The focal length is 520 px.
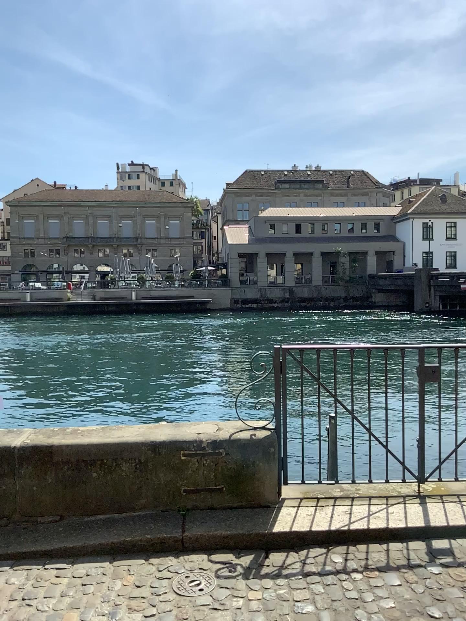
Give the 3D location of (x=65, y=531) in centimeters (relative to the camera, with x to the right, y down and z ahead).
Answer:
(-104, 138, 320)

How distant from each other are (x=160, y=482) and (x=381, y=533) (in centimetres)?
141

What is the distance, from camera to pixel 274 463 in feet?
11.4

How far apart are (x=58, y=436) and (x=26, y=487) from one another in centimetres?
37

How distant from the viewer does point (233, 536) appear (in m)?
3.07

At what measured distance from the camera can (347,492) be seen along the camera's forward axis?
3596 mm

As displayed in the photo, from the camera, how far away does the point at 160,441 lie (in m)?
3.42

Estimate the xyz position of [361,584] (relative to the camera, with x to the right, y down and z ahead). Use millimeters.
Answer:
(642, 1389, 2600)

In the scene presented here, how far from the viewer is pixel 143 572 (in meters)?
2.79

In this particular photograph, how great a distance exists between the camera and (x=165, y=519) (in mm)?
3281

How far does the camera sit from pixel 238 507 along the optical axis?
11.2ft

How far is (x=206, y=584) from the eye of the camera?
2635 millimetres

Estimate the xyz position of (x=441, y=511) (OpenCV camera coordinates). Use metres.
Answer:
(1.29, 1.27, 3.22)

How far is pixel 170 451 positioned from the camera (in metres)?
3.42
